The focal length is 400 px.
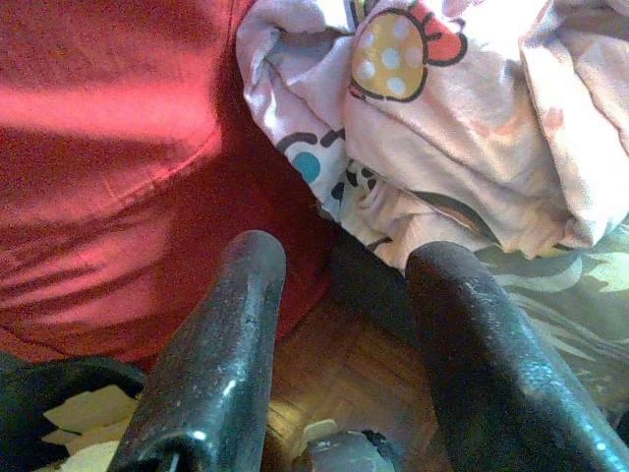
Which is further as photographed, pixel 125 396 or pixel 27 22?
pixel 125 396

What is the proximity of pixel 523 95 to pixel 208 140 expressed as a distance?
238mm

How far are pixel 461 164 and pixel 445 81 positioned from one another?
0.195 feet

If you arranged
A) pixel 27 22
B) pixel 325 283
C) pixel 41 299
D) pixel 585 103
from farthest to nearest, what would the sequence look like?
pixel 325 283, pixel 41 299, pixel 585 103, pixel 27 22

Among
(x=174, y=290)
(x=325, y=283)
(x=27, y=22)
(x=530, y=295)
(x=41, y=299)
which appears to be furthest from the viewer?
(x=325, y=283)

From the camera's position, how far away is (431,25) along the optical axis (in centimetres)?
26.7

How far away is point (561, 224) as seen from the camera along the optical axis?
0.895 feet

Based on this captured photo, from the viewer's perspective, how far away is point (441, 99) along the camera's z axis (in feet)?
0.898

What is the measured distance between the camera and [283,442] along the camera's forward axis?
2.040 ft

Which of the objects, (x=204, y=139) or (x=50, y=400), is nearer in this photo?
(x=204, y=139)

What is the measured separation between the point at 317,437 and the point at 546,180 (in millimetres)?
272

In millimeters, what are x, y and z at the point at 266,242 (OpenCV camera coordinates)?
(-11, 1, 95)

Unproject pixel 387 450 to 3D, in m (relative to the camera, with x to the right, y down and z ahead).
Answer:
(0.059, 0.170, 0.314)

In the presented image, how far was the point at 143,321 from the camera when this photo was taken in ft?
1.335

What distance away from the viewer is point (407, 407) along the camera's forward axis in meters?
0.637

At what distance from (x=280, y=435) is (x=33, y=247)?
0.502 m

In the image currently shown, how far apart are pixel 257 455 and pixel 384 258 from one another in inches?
12.48

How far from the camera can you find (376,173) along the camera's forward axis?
1.036 ft

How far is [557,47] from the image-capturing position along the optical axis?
258mm

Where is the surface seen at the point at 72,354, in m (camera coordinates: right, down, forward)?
(-0.241, 0.116, 0.392)

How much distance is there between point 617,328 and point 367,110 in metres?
0.279

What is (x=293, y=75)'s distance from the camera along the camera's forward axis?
33.2 centimetres

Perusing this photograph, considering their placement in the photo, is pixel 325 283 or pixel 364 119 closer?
pixel 364 119
